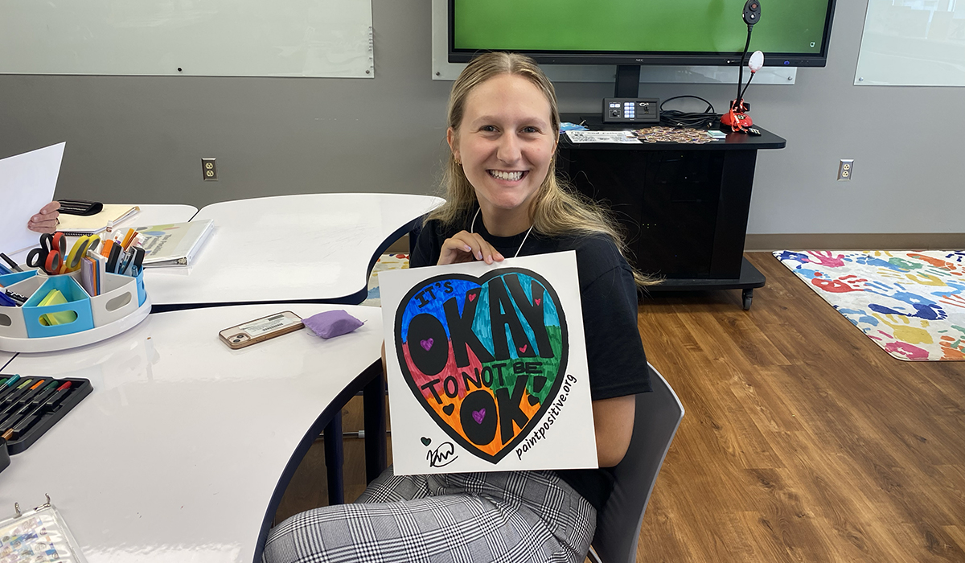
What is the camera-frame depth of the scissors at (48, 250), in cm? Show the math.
Opposite edges: (54, 232), (54, 274)
True size across the line of sight ≈ 7.3 cm
Apparent size = 274 - 232 = 42 px
Focal length ≈ 690 px
Distance = focal length × true size / apparent size = 690 × 7.3 / 42 = 119.9 cm
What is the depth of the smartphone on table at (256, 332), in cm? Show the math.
Opposite edges: (223, 341), (299, 317)
True size across the line of sight ≈ 13.9 cm
Apparent size = √((299 - 223)² + (341 - 317)²) = 80 px
Distance = focal length × true size / apparent size = 690 × 13.9 / 80 = 119.9 cm
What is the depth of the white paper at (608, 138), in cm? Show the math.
Opposite edges: (568, 137), (637, 137)
True size across the line of sight ≈ 27.9 cm
Apparent size = 637 - 568 = 69 px
Distance = focal length × true size / apparent size = 690 × 27.9 / 69 = 279.0 cm
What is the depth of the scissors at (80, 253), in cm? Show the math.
Opposite edges: (96, 234), (64, 272)
True size across the line of sight ≈ 8.4 cm
Apparent size = √((96 - 64)² + (272 - 234)²) = 50 px
Distance = focal length × true size / apparent size = 690 × 8.4 / 50 = 115.9 cm
